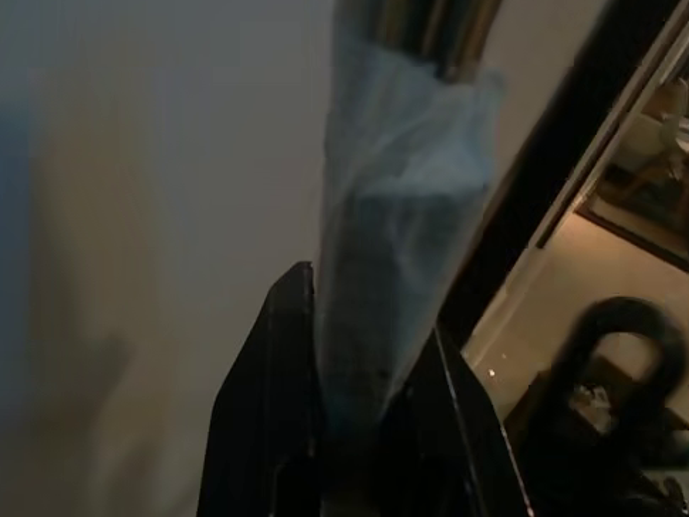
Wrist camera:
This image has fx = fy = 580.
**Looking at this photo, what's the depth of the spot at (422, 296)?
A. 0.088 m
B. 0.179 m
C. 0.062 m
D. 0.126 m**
C

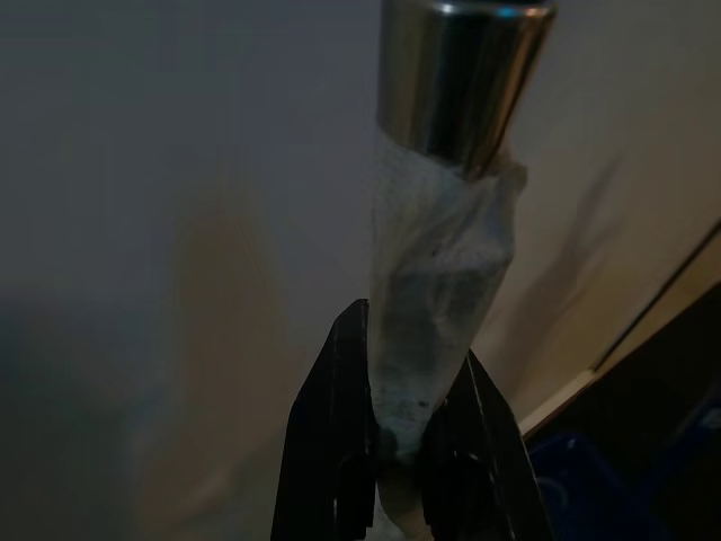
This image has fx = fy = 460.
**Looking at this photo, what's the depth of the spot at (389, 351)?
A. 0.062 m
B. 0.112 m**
A

